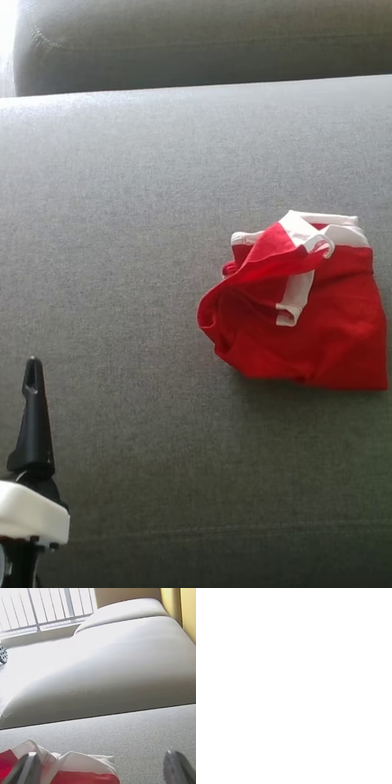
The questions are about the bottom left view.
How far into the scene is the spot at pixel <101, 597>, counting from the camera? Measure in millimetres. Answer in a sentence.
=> The spot at pixel <101, 597> sits 2530 mm from the camera.
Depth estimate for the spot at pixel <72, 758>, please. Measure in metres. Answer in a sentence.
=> In this image, the depth of the spot at pixel <72, 758> is roughly 0.289 m.
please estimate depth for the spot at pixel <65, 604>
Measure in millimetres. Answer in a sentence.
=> From where the picture was taken, the spot at pixel <65, 604> is about 3309 mm away.
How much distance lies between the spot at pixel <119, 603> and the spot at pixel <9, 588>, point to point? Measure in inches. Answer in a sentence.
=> The Euclidean distance from the spot at pixel <119, 603> to the spot at pixel <9, 588> measures 60.1 in.
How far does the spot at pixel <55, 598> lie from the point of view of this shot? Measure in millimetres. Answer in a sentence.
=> The spot at pixel <55, 598> lies at roughly 3292 mm from the camera.
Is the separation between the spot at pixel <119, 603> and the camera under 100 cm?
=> nope
